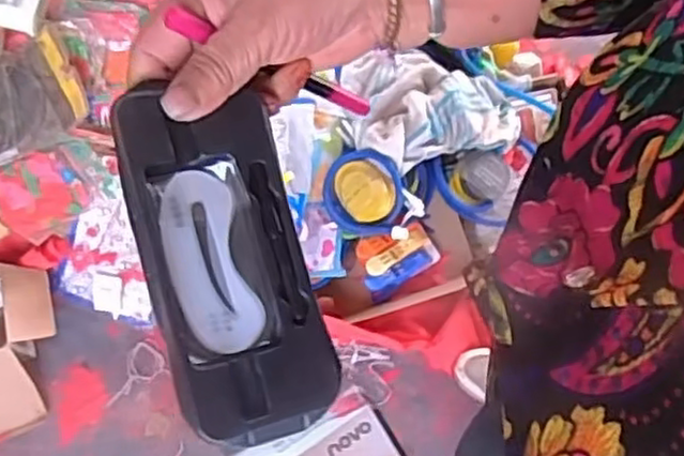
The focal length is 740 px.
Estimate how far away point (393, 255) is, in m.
1.246
